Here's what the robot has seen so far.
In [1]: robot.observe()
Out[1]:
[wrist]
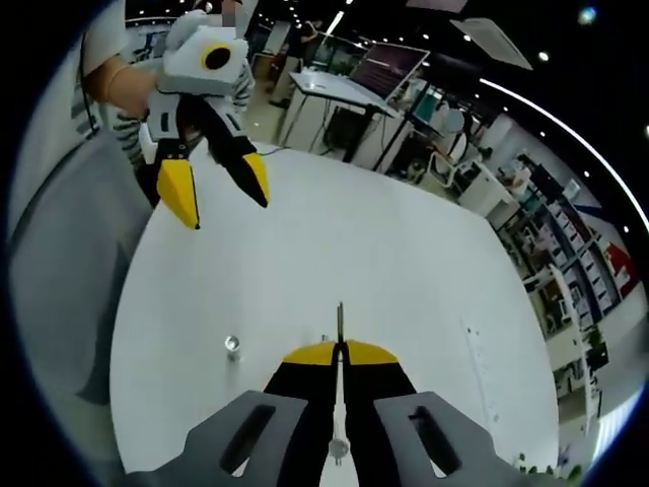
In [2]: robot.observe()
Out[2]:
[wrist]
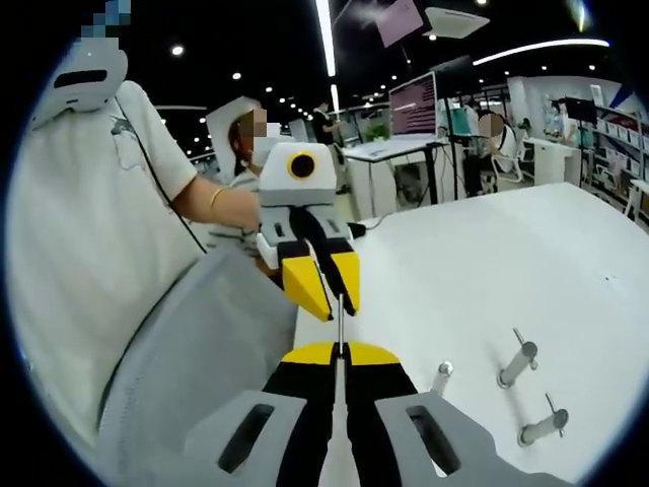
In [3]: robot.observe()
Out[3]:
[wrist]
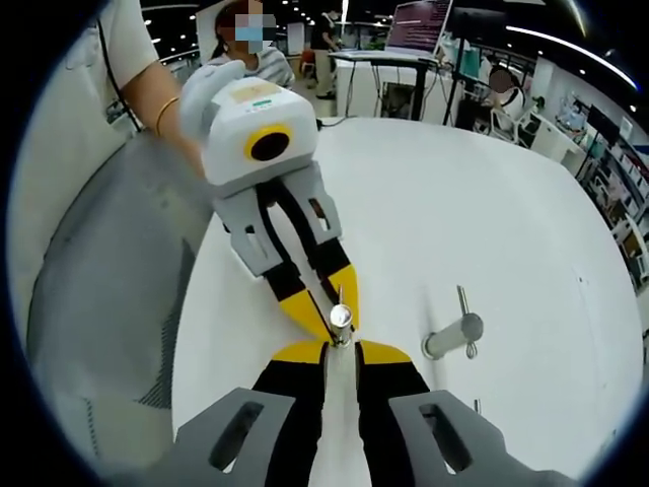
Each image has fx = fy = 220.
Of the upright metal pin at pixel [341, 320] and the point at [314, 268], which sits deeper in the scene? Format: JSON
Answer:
{"estimate": "point at [314, 268]"}
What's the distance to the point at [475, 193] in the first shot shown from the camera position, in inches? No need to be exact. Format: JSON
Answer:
{"estimate_in": 108}
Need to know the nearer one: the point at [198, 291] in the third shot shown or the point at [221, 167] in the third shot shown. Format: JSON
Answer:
{"estimate": "point at [221, 167] in the third shot shown"}
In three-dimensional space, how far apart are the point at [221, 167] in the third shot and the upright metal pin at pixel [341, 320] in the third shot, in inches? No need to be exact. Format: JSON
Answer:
{"estimate_in": 4}
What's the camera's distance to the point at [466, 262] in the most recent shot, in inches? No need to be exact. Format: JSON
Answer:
{"estimate_in": 8}
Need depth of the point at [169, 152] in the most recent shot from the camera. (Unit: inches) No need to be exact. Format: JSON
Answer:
{"estimate_in": 8}
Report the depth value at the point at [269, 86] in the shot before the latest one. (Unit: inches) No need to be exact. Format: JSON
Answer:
{"estimate_in": 132}
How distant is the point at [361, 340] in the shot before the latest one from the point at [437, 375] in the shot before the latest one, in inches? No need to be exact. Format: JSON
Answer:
{"estimate_in": 5}
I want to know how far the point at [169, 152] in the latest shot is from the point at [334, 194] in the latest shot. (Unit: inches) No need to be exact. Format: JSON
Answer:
{"estimate_in": 9}
